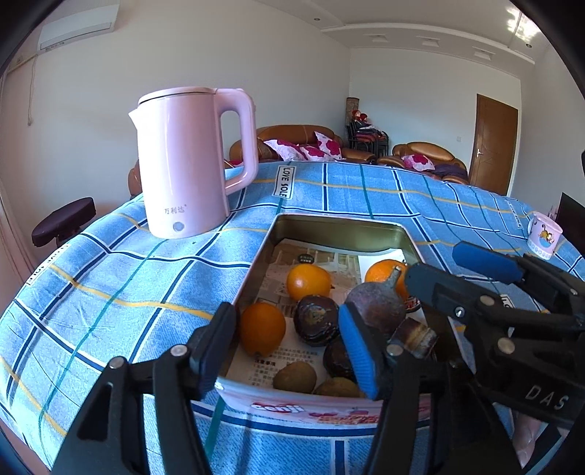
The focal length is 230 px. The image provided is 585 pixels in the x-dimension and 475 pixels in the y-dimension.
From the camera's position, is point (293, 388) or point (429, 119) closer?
point (293, 388)

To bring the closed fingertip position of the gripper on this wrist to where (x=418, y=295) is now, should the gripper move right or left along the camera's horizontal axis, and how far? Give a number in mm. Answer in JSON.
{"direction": "right", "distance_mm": 68}

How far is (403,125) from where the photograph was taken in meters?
3.264

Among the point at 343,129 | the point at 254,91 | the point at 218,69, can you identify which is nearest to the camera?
the point at 218,69

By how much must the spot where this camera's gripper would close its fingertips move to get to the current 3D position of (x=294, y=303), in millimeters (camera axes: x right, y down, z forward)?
(8, 13, 65)

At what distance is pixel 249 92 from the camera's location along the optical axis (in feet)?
7.213

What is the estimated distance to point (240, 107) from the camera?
0.276m

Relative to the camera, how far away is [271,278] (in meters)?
0.225

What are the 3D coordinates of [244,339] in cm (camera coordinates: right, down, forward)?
(-2.7, 6.0, 13.9)

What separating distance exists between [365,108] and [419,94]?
1162 mm

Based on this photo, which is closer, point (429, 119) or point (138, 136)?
point (138, 136)

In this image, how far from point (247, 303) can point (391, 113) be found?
4556 mm

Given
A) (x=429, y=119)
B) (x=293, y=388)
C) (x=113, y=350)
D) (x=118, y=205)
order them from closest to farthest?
1. (x=293, y=388)
2. (x=113, y=350)
3. (x=118, y=205)
4. (x=429, y=119)

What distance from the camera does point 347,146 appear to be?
149.56 inches

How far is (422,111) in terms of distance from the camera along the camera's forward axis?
9.544 feet

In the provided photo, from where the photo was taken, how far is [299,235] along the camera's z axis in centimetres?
27.1

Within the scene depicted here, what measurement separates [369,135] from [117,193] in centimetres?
378.1

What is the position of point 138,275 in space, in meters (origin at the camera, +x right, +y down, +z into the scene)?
(-0.174, 0.030, 0.221)

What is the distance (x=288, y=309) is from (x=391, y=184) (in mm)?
357

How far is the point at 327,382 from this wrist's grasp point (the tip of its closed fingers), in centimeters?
5.1

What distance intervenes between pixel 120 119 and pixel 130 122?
112mm

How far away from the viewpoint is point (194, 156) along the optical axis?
26.8 cm

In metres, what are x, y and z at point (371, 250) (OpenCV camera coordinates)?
(0.104, 0.001, 0.259)

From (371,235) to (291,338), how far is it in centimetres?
15.4

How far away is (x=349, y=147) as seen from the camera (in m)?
3.745

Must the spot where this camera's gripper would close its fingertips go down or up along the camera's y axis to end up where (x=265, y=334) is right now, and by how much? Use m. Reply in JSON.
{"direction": "down", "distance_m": 0.021}

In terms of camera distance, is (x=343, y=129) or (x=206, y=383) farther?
(x=343, y=129)
